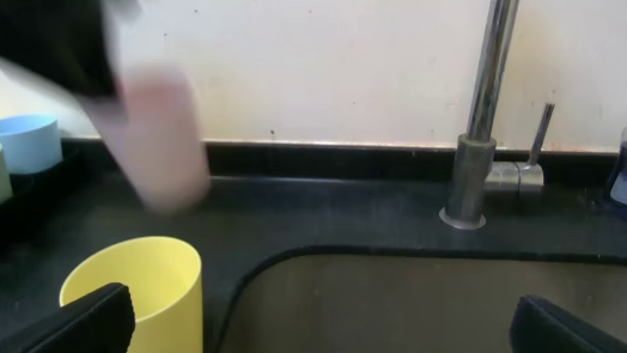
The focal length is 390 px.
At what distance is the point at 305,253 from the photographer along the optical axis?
37.8cm

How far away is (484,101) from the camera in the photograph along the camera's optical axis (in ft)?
1.181

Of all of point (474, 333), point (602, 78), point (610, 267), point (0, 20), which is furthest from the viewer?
point (602, 78)

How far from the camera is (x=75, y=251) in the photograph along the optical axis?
0.384m

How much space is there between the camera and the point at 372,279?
1.250 feet

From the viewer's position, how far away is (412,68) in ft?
1.472

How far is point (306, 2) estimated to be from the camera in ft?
1.403

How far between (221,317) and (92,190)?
0.286m

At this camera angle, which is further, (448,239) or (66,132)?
(66,132)

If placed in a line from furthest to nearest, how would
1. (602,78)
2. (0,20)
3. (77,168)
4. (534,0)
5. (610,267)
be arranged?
(77,168) > (602,78) > (534,0) > (610,267) > (0,20)

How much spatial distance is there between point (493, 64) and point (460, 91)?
11.2 centimetres

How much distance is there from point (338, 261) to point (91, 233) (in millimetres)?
255

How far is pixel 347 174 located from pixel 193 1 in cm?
26.7

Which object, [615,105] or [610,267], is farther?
[615,105]

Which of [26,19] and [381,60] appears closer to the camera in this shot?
[26,19]

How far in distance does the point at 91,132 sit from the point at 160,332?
39.4 centimetres

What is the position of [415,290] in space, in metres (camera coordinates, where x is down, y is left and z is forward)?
(0.112, -0.101, 0.381)

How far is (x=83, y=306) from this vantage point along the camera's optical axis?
84 millimetres

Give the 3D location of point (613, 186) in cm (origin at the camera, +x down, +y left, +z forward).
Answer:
(1.1, -34.1, 43.0)

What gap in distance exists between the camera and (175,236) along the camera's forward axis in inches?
15.91

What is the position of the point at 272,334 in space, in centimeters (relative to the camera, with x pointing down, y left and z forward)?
(14.3, 3.7, 35.6)

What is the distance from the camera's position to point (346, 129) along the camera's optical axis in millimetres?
487

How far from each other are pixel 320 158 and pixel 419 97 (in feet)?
0.462
